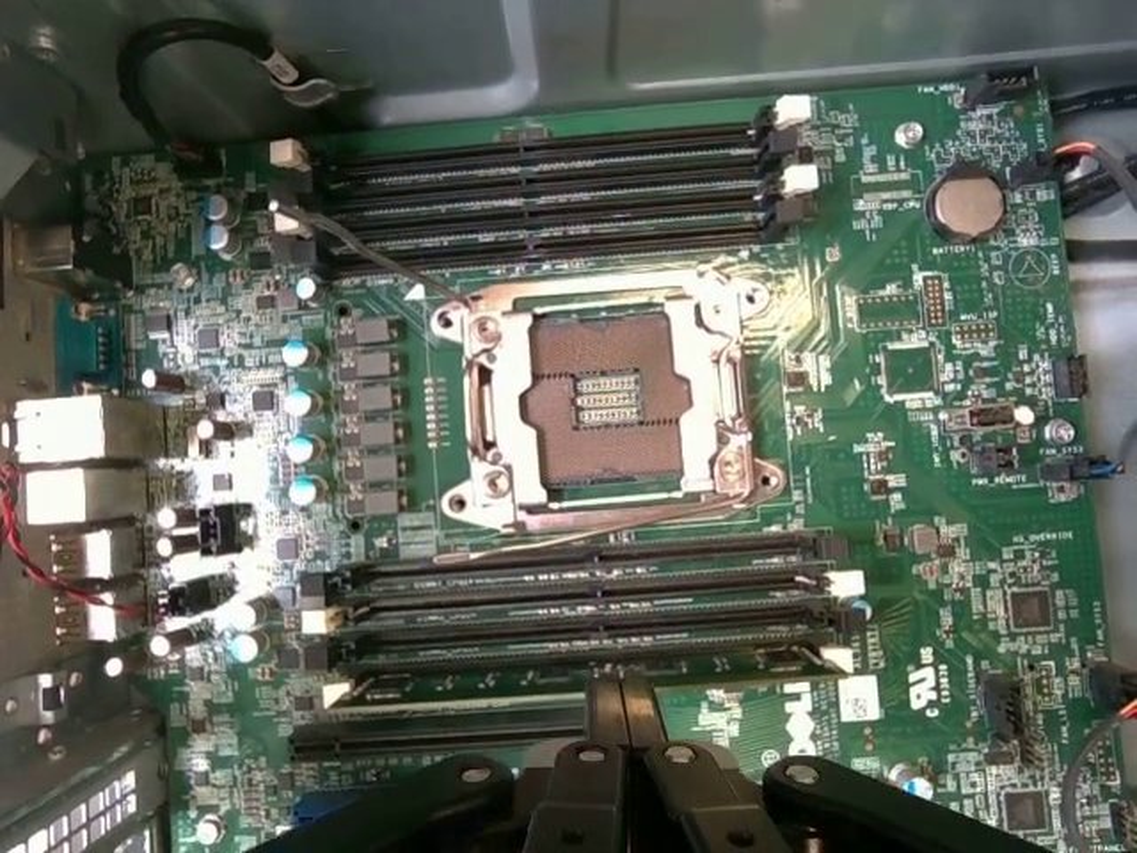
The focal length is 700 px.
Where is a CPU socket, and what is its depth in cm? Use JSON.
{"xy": [604, 409], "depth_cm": 21.3}
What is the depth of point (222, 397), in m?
0.218
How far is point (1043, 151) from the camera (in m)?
0.211
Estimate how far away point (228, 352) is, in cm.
21.9
